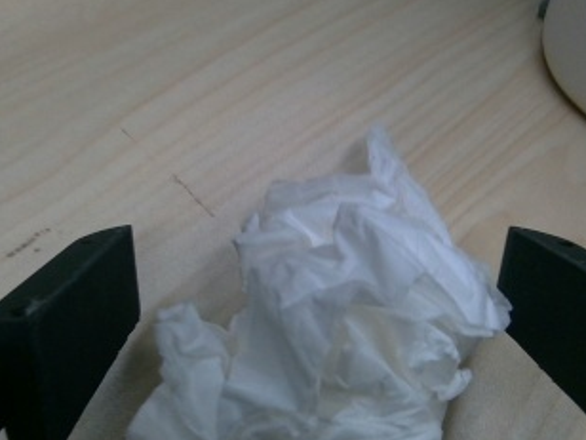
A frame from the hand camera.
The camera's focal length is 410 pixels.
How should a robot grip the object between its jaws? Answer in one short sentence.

Close the jaws gently around its crumpled bulk, since it is thin, soft and easily torn.

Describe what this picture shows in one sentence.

A crumpled white tissue lies on a pale wood-grain surface between two dark gripper jaws, with part of a pale rounded object at the upper right edge.

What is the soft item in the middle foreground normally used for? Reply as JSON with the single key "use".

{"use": "wiping or blowing the nose and cleaning up small messes"}

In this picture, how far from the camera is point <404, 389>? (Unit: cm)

~6.5 centimeters

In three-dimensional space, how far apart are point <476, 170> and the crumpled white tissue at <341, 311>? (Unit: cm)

~9.6 centimeters

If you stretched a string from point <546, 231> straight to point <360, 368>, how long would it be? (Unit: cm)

~9.6 centimeters

